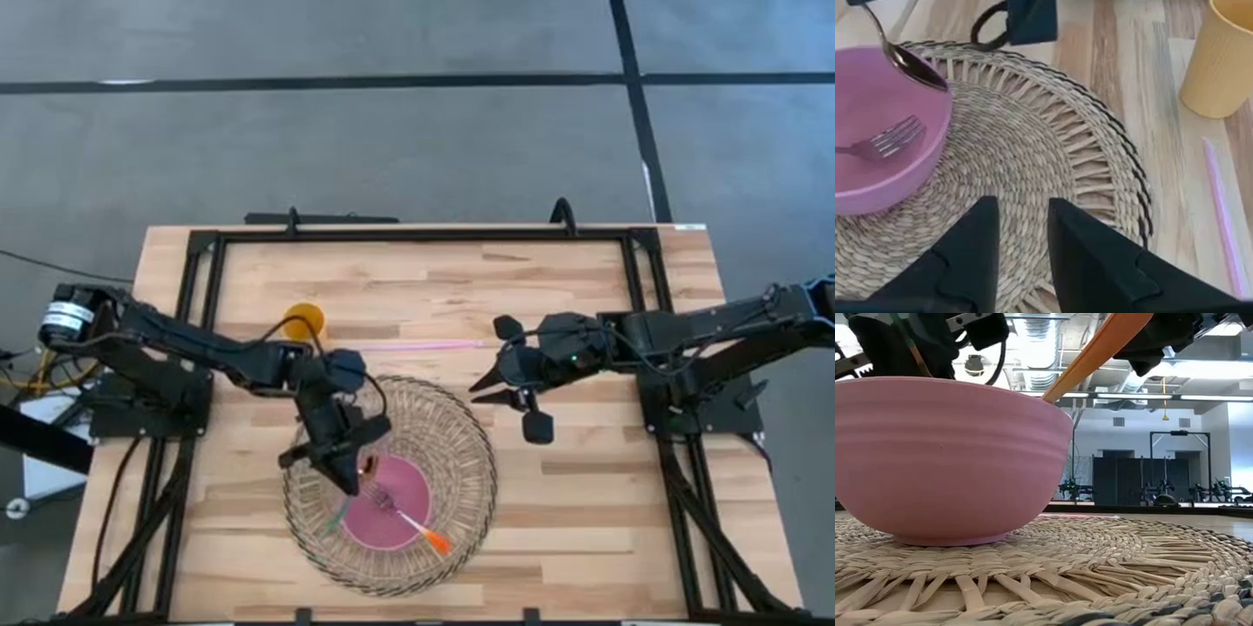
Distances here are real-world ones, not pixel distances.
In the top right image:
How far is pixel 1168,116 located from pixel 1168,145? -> Around 37 millimeters
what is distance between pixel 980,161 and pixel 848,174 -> Around 110 millimeters
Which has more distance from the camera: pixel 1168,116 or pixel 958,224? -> Pixel 1168,116
